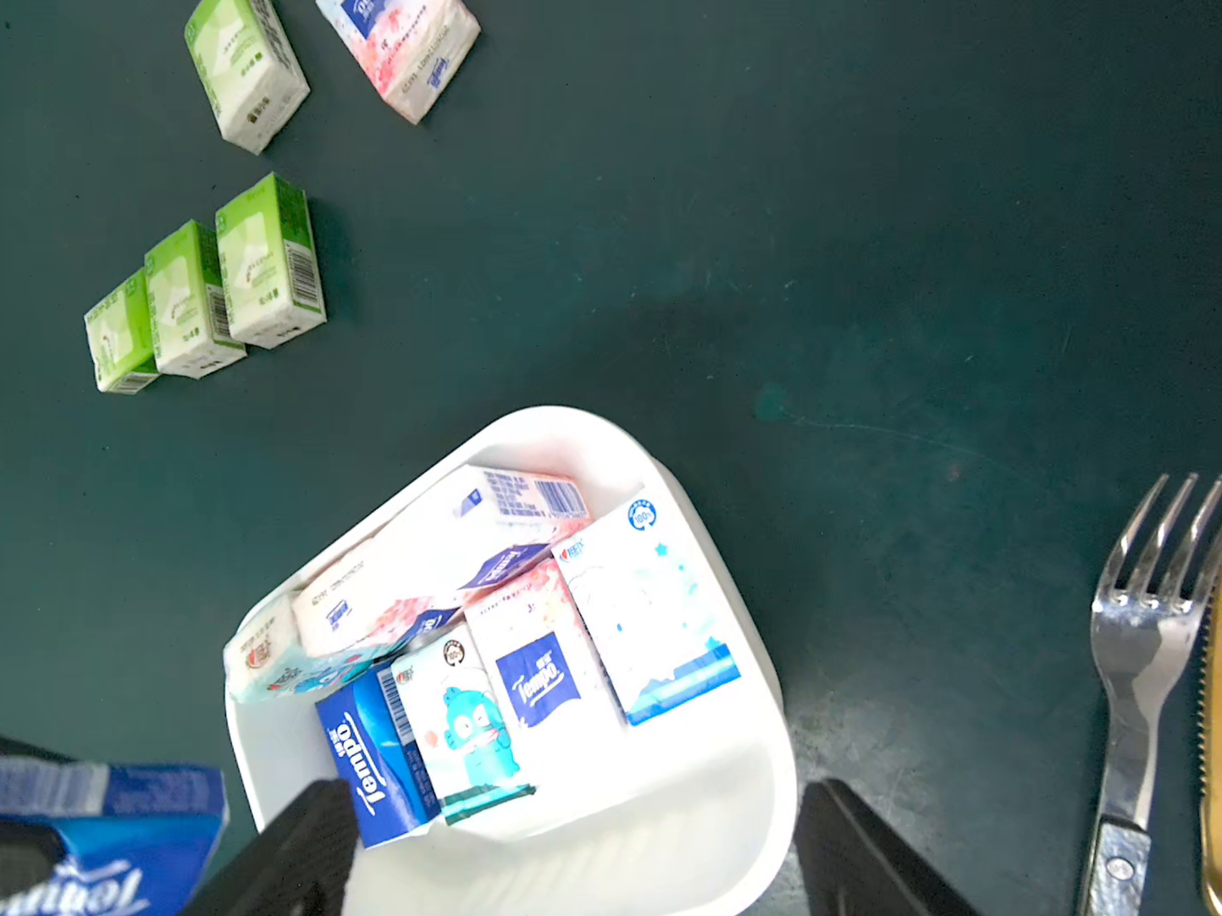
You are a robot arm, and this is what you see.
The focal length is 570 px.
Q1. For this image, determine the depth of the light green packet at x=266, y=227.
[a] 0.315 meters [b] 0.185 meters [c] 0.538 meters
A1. [a] 0.315 meters

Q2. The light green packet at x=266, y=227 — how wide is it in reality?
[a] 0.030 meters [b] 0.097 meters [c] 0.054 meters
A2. [c] 0.054 meters

